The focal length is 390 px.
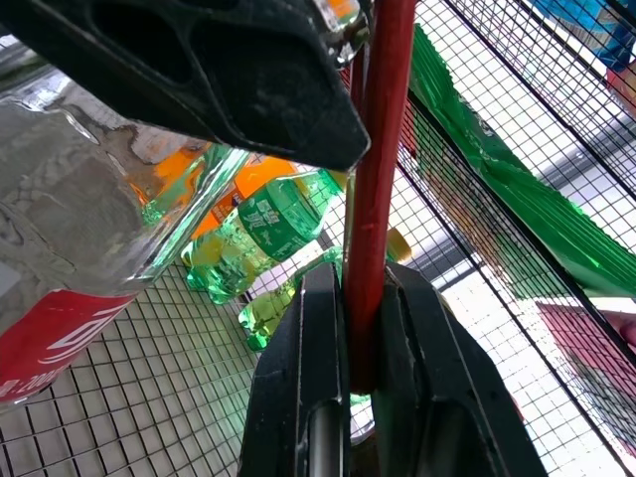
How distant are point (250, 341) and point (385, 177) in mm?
324

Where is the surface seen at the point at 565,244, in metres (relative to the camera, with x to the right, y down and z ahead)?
(0.100, 0.003, 0.153)

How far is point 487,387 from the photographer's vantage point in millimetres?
61

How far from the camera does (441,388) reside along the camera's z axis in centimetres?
5.9

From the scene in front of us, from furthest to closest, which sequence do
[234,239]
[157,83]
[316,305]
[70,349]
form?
1. [234,239]
2. [70,349]
3. [316,305]
4. [157,83]

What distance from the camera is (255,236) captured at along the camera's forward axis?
0.329m

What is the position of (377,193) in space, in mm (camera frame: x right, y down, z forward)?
(11, -8, 68)

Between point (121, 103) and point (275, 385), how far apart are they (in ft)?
0.164

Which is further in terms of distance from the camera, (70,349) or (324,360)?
(70,349)

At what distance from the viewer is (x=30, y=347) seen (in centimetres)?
11.6

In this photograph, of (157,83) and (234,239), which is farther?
(234,239)

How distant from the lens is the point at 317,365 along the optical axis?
0.207 feet

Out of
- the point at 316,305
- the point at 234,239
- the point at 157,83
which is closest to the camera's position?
the point at 157,83

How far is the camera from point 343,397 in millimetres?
59

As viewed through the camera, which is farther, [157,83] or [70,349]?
[70,349]

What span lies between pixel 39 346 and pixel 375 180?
0.114 meters

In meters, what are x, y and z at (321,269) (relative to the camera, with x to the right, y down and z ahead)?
(0.002, 0.007, 0.087)

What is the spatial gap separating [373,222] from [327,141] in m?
0.018

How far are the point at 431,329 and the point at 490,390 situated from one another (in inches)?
0.51

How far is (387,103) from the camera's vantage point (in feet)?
0.212

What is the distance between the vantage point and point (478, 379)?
62 mm

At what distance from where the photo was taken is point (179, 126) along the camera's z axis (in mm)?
59
